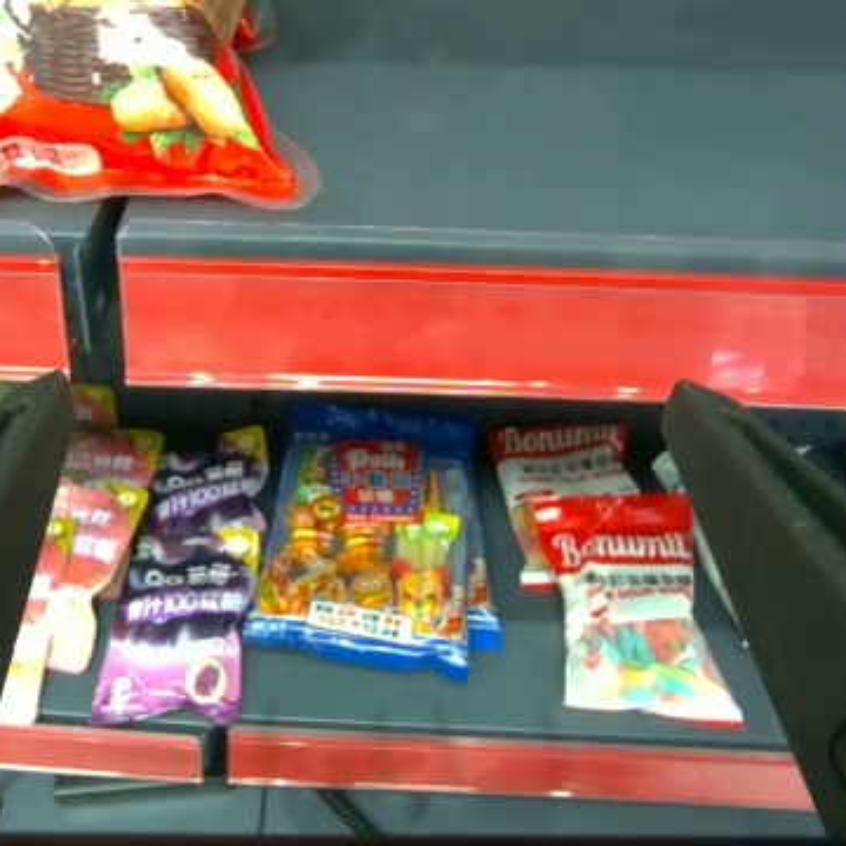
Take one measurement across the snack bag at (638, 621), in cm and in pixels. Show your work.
Physical size ≈ 13.5 cm
Edge pixels: (618, 499), (653, 712)
Size in pixels = √((653 - 618)² + (712 - 499)²) = 216 px
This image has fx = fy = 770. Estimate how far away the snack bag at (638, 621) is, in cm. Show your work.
Depth = focal length × physical size / size in pixels = 770 × 13.5 / 216 = 48.1 cm
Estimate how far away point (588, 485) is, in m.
0.527
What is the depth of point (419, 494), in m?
0.514
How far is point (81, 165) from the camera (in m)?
0.246
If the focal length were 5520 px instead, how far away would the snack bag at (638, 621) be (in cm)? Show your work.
Depth = focal length × physical size / size in pixels = 5520 × 13.5 / 216 = 345.0 cm
